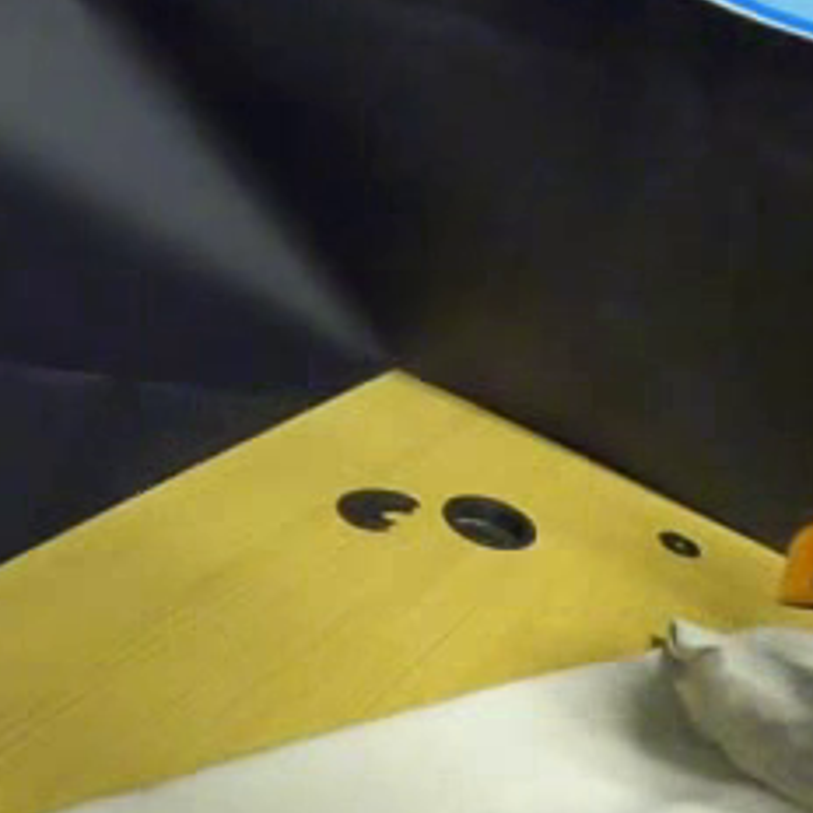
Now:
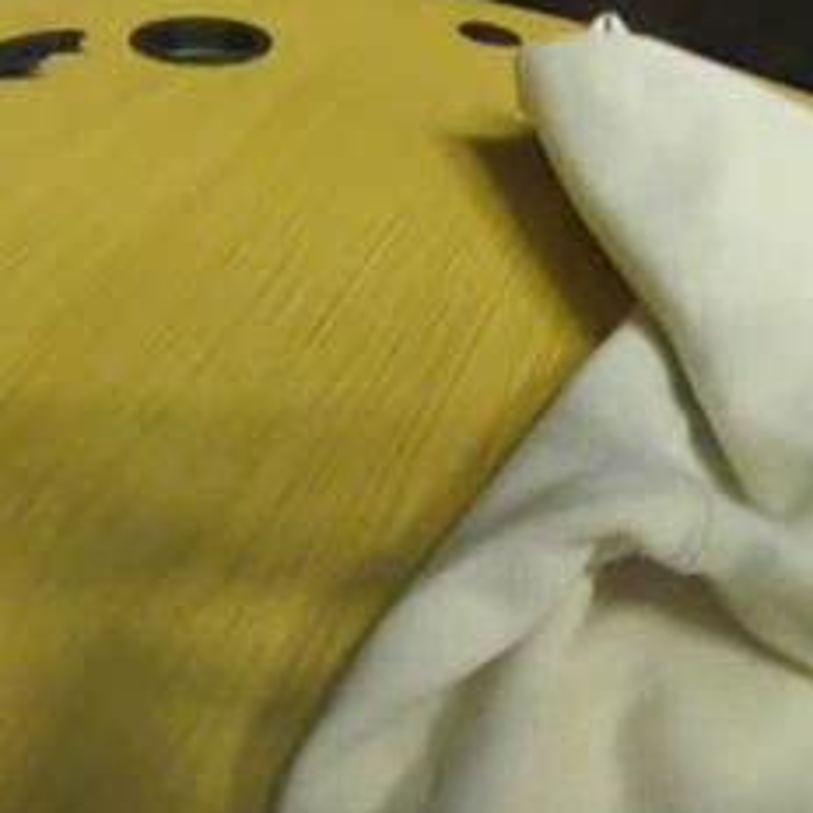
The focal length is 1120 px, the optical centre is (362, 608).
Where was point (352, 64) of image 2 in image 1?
[587, 568]
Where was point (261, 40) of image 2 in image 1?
[527, 529]
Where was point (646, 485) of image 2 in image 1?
out of view
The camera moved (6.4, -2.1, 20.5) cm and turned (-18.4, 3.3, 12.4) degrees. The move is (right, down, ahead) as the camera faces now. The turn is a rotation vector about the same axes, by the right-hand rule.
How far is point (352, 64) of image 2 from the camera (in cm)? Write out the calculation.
In image 1: (587, 568)
Lens distortion: too large to triangulate
Depth by eye ≈ 38.7 cm
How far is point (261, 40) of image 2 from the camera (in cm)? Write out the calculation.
In image 1: (527, 529)
Lens distortion: too large to triangulate
Depth by eye ≈ 39.4 cm
